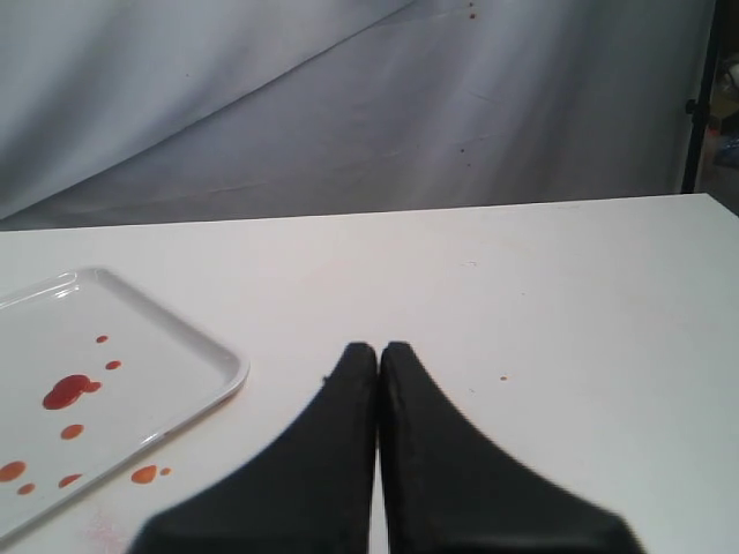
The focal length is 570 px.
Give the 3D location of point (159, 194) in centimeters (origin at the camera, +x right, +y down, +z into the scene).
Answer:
(-42.0, -11.9, 114.9)

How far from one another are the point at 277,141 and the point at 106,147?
1.054ft

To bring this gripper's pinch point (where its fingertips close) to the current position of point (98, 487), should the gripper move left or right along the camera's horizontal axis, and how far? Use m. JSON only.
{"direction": "left", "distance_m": 0.155}

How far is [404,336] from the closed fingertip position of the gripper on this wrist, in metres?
0.32

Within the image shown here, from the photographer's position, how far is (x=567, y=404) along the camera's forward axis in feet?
1.21

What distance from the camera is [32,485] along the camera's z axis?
0.33 meters

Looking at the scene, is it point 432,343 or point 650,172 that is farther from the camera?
point 650,172

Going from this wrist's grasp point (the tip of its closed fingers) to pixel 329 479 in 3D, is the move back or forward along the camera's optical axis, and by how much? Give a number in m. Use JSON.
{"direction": "back", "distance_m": 0.054}

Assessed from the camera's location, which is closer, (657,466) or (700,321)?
(657,466)

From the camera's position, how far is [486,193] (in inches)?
47.36

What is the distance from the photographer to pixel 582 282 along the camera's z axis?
499 mm

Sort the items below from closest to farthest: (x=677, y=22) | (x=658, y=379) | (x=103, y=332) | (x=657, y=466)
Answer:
(x=657, y=466) → (x=658, y=379) → (x=103, y=332) → (x=677, y=22)

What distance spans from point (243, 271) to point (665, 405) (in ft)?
1.20

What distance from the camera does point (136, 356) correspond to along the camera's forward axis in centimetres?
43.2

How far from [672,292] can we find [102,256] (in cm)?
53.6

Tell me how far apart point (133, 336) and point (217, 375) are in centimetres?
9.6

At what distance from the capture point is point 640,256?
1.751 feet

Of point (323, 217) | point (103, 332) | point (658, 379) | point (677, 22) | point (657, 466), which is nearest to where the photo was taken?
point (657, 466)

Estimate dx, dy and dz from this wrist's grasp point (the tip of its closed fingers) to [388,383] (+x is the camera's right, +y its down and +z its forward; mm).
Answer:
(2, -11, -23)

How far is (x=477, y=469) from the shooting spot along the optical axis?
0.07 m

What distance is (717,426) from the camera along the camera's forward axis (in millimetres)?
348

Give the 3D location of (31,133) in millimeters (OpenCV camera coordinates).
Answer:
(-622, -222, 1061)

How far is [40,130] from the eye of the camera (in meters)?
1.06

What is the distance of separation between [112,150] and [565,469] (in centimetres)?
102.8

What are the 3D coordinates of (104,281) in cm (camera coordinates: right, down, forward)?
(-24.5, 2.5, 53.2)

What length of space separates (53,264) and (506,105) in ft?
2.83

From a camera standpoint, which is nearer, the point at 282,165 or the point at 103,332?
the point at 103,332
